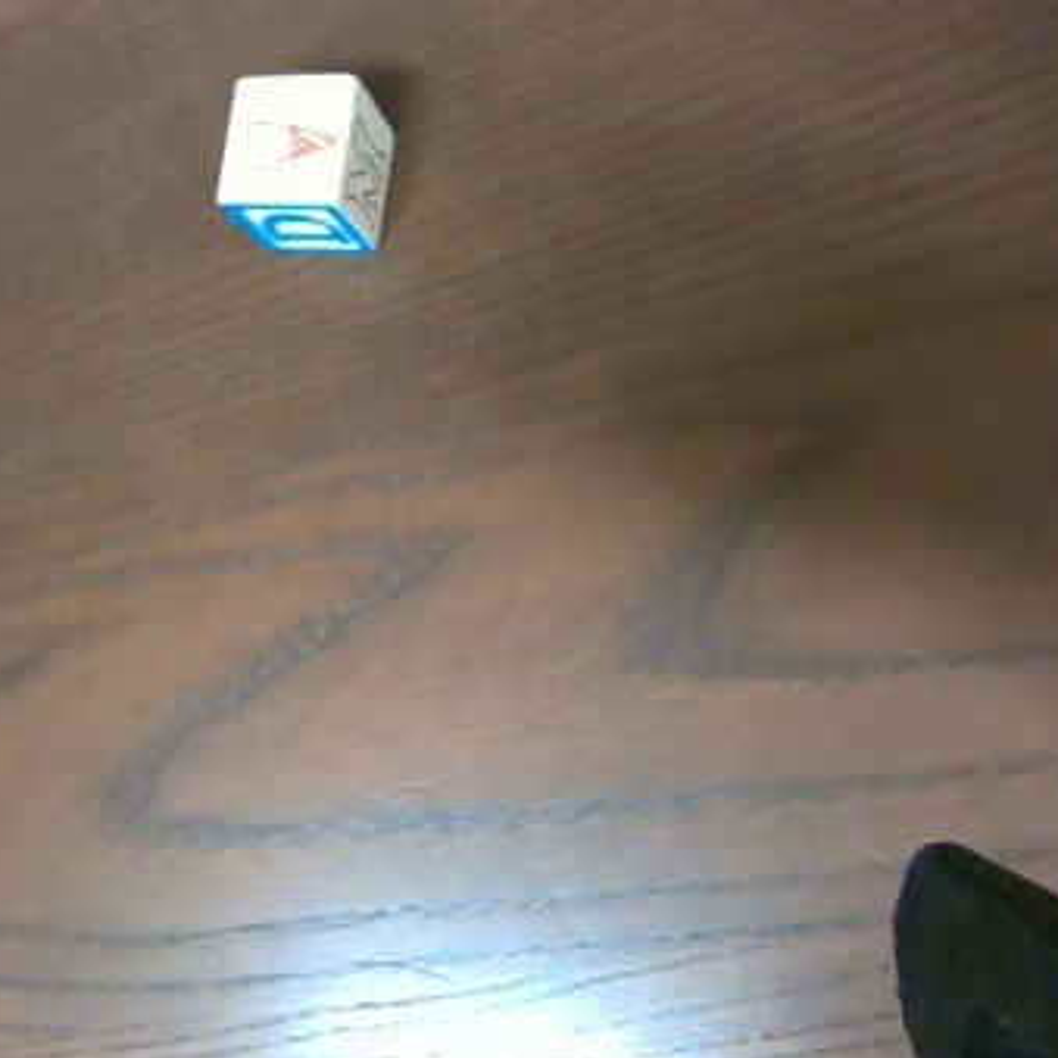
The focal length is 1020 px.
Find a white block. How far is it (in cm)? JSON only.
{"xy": [307, 170], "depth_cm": 22.3}
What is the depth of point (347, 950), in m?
0.233
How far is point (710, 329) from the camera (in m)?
0.220
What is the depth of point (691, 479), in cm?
21.8
